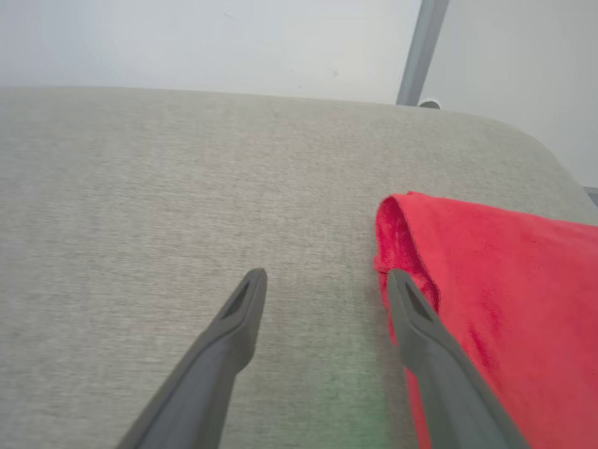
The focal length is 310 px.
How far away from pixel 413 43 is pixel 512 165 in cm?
28.2

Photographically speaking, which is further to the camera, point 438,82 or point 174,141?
point 438,82

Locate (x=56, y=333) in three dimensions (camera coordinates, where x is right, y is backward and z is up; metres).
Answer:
(-0.106, -0.140, -0.048)

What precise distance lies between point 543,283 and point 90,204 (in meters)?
0.237

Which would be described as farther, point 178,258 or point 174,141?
point 174,141

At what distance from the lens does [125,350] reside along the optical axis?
0.449ft

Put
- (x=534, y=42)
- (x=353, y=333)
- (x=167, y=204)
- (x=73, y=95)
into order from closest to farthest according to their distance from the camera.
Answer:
(x=353, y=333), (x=167, y=204), (x=73, y=95), (x=534, y=42)

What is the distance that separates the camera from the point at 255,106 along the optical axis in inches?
11.28

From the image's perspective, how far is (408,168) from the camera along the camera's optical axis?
0.771ft

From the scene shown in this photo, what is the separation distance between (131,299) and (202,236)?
47 millimetres

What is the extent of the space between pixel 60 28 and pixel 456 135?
0.532 metres

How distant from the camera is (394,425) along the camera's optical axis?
4.80 inches

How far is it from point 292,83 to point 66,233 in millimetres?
395

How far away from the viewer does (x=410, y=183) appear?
0.222 metres

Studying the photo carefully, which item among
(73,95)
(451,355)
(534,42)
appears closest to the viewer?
(451,355)

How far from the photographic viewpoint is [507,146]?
27.6 centimetres

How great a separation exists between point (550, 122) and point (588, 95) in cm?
6.9

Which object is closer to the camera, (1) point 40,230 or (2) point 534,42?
(1) point 40,230

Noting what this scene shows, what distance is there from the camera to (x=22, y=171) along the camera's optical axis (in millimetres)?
205

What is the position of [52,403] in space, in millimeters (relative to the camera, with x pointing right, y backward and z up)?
(-97, -123, -70)

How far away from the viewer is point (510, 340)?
102 millimetres

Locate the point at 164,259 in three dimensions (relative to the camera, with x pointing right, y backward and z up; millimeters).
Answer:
(-70, -166, -19)

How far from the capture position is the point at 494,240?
0.132 meters
